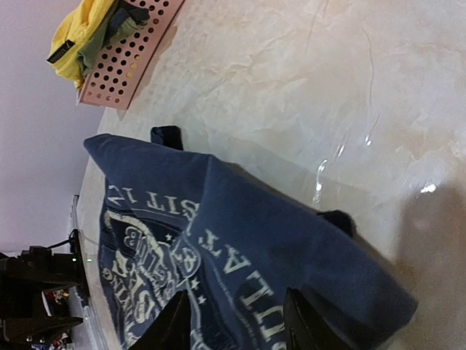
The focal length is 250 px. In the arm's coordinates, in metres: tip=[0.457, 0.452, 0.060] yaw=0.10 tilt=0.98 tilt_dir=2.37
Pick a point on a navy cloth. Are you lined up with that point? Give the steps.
Navy cloth: at (230, 218)
Spot straight below the gripper: (268, 293)
Offset right in the picture ~ -0.019 m
Offset up in the picture ~ 0.037 m
Picture right, in the arm's axes = (cos(yaw), sin(yaw)) = (cos(0.10), sin(0.10)) = (0.995, 0.100)
Picture up, in the arm's axes = (-sin(yaw), cos(yaw)) = (-0.100, 0.995)
Move = offset right * picture right + offset up * picture up = -0.019 * (0.995, 0.100) + 0.037 * (-0.100, 0.995) = (-0.023, 0.035) m
Goal = tip + move = (0.457, 0.452) + (-0.023, 0.035) = (0.434, 0.487) m
Length of the move = sqrt((-0.023)**2 + 0.035**2) = 0.042 m
Lined up (within 0.02 m)? 0.042 >= 0.02, so no
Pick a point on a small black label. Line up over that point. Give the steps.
Small black label: at (63, 49)
Spot straight below the gripper: (268, 293)
Offset right in the picture ~ -0.193 m
Offset up in the picture ~ 0.231 m
Picture right, in the arm's axes = (cos(yaw), sin(yaw)) = (cos(0.10), sin(0.10)) = (0.995, 0.100)
Picture up, in the arm's axes = (-sin(yaw), cos(yaw)) = (-0.100, 0.995)
Move = offset right * picture right + offset up * picture up = -0.193 * (0.995, 0.100) + 0.231 * (-0.100, 0.995) = (-0.215, 0.211) m
Goal = tip + move = (0.457, 0.452) + (-0.215, 0.211) = (0.242, 0.663) m
Length of the move = sqrt((-0.215)**2 + 0.211**2) = 0.301 m
Lined up already (within 0.02 m)? 0.301 >= 0.02, so no
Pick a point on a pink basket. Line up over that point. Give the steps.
Pink basket: at (111, 87)
Spot straight below the gripper: (268, 293)
Offset right in the picture ~ -0.255 m
Offset up in the picture ~ 0.241 m
Picture right, in the arm's axes = (cos(yaw), sin(yaw)) = (cos(0.10), sin(0.10)) = (0.995, 0.100)
Picture up, in the arm's axes = (-sin(yaw), cos(yaw)) = (-0.100, 0.995)
Move = offset right * picture right + offset up * picture up = -0.255 * (0.995, 0.100) + 0.241 * (-0.100, 0.995) = (-0.278, 0.214) m
Goal = tip + move = (0.457, 0.452) + (-0.278, 0.214) = (0.179, 0.666) m
Length of the move = sqrt((-0.278)**2 + 0.214**2) = 0.351 m
Lined up already (within 0.02 m)? 0.351 >= 0.02, so no
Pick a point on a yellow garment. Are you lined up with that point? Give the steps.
Yellow garment: at (80, 25)
Spot straight below the gripper: (268, 293)
Offset right in the picture ~ -0.191 m
Offset up in the picture ~ 0.276 m
Picture right, in the arm's axes = (cos(yaw), sin(yaw)) = (cos(0.10), sin(0.10)) = (0.995, 0.100)
Picture up, in the arm's axes = (-sin(yaw), cos(yaw)) = (-0.100, 0.995)
Move = offset right * picture right + offset up * picture up = -0.191 * (0.995, 0.100) + 0.276 * (-0.100, 0.995) = (-0.218, 0.256) m
Goal = tip + move = (0.457, 0.452) + (-0.218, 0.256) = (0.239, 0.708) m
Length of the move = sqrt((-0.218)**2 + 0.256**2) = 0.336 m
Lined up (within 0.02 m)? 0.336 >= 0.02, so no
